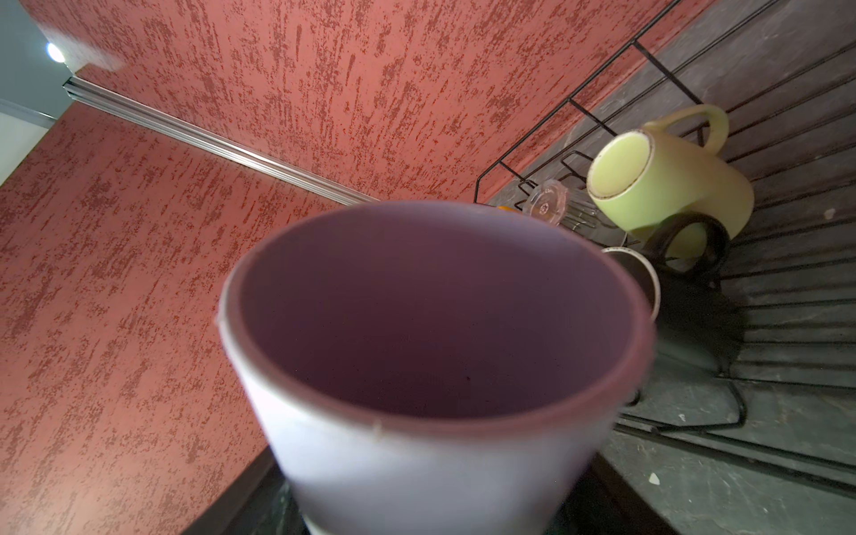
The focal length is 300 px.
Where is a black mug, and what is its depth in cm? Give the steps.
Pixel: (700, 322)
Opposite edges: (658, 226), (725, 369)
Size in pixels = √((725 − 658)² + (369 − 226)²) = 158 px
Actual size ≈ 11.1 cm
Depth = focal length × actual size ÷ size in pixels = 300 × 11.1 ÷ 158 = 21.1 cm
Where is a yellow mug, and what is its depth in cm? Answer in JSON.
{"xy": [655, 175], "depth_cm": 22.1}
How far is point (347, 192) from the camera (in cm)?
84.2
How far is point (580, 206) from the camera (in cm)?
32.6
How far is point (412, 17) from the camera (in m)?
0.437
